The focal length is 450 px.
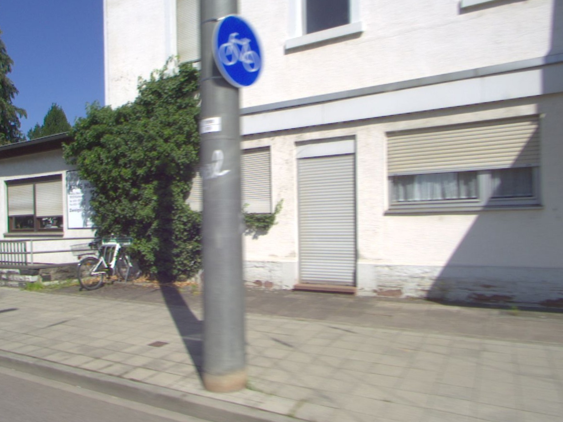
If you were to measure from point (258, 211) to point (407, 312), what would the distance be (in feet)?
11.3

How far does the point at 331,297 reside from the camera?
809cm

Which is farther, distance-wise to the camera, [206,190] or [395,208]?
[206,190]

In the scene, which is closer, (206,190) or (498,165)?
(498,165)

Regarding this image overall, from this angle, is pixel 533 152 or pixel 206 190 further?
pixel 206 190

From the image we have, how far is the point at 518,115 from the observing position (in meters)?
7.22

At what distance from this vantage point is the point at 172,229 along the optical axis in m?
4.02

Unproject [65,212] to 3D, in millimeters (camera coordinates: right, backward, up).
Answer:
(-5773, -11368, -28)

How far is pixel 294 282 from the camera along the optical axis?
8707 millimetres

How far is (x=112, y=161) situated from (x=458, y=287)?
7415 millimetres

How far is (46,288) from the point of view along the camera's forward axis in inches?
360

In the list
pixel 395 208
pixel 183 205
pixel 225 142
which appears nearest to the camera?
pixel 183 205

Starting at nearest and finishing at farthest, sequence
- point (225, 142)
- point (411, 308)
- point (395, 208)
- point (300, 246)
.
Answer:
point (411, 308), point (395, 208), point (300, 246), point (225, 142)

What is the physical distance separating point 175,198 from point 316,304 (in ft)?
13.5

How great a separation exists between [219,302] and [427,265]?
11.6ft

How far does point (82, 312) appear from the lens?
22.8 feet

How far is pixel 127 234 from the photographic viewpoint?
10.0 meters

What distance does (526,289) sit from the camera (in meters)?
7.08

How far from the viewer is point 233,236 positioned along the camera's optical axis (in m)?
9.22

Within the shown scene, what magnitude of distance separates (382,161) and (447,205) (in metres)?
1.26

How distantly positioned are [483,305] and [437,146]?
2502 mm

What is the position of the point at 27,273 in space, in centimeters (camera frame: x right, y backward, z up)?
(-581, -955, -136)

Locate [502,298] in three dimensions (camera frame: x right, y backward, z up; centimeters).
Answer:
(330, -722, -128)
